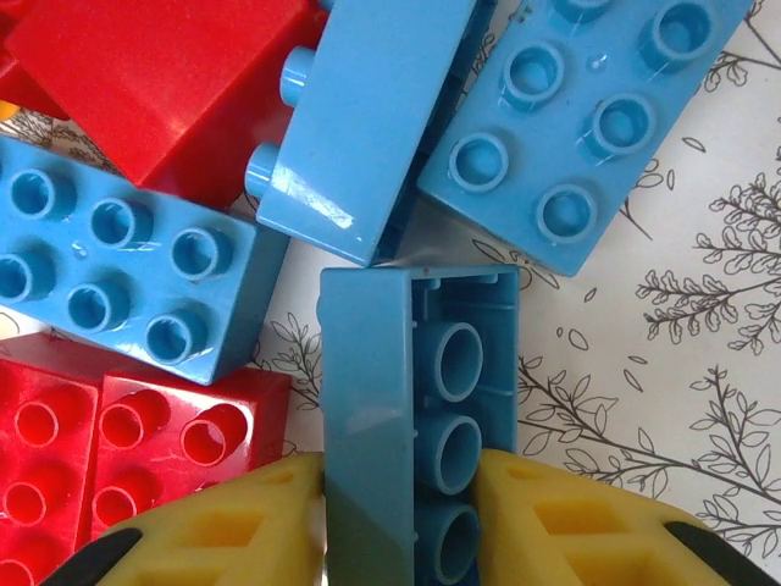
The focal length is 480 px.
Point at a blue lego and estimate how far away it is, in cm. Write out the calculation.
Position in the image: (587, 82)
Opposite edges: (500, 39), (660, 143)
Span in pixels = √((660 − 500)² + (143 − 39)²) = 191 px
Physical span ≈ 3.0 cm
Depth = focal length × physical span / span in pixels = 480 × 3.0 / 191 = 7.5 cm
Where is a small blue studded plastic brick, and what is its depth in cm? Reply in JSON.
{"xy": [421, 341], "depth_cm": 7.5}
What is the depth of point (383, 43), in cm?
6.7
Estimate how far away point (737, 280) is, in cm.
9.5
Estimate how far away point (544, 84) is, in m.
0.074
